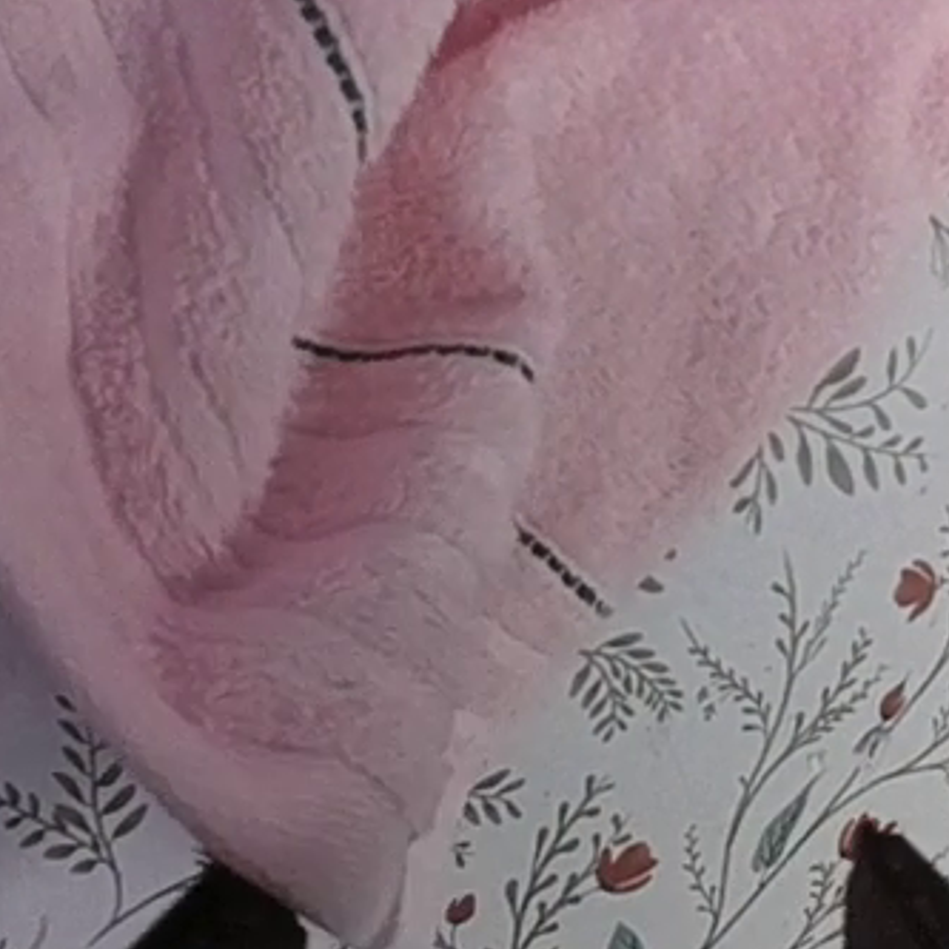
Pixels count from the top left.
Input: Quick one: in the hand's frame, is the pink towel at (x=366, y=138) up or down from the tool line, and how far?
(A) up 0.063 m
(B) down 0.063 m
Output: A
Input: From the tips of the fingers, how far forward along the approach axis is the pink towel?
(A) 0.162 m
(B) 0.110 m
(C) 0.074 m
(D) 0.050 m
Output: C
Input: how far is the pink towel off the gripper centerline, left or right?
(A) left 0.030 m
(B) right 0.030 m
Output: A
